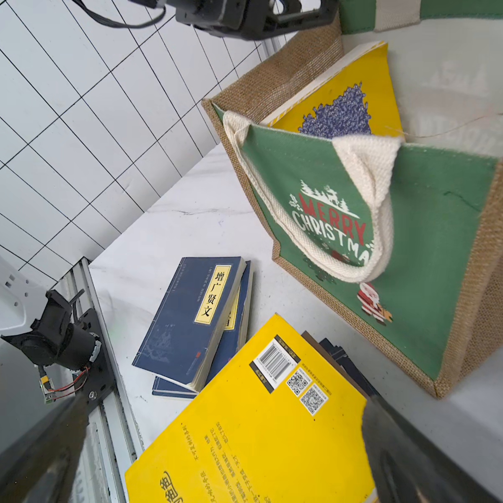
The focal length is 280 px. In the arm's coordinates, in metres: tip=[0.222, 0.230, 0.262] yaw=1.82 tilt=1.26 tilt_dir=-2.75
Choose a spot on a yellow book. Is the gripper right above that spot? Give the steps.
Yellow book: pixel (258, 435)
Going straight down, the gripper lands at: (316, 479)
Error right in the image ≈ -0.042 m
Error up in the image ≈ 0.030 m
Image right, in the arm's axes = (cos(yaw), sin(yaw)) = (cos(1.82), sin(1.82)) = (-0.247, 0.969)
Image up, in the arm's axes = (-sin(yaw), cos(yaw)) = (-0.969, -0.247)
Move = error right × image right + error up × image up = -0.042 × (-0.247, 0.969) + 0.030 × (-0.969, -0.247) = (-0.019, -0.048) m
Target = tip + move = (0.222, 0.230) + (-0.019, -0.048) = (0.203, 0.182) m
Length of the move = √((-0.019)² + (-0.048)²) = 0.052 m
Lined up (within 0.02 m)? 0.052 ≥ 0.02, so no
